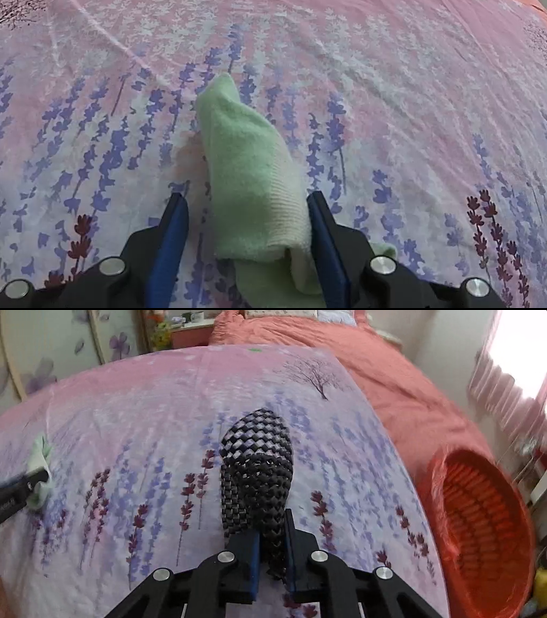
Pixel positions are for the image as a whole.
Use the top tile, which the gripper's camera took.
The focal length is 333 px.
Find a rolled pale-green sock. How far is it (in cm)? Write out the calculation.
Location: (249, 174)
Endpoints: (210, 208), (305, 191)
Size in pixels = √((305 - 210)² + (208 - 191)²) = 97 px
Actual size ≈ 3.1 cm
Depth = focal length · actual size / size in pixels = 333 · 3.1 / 97 = 10.6 cm
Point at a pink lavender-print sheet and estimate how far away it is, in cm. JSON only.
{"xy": [60, 109], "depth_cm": 15.5}
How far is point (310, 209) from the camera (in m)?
0.10
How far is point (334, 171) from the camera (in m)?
0.14
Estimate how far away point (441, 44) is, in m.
0.21
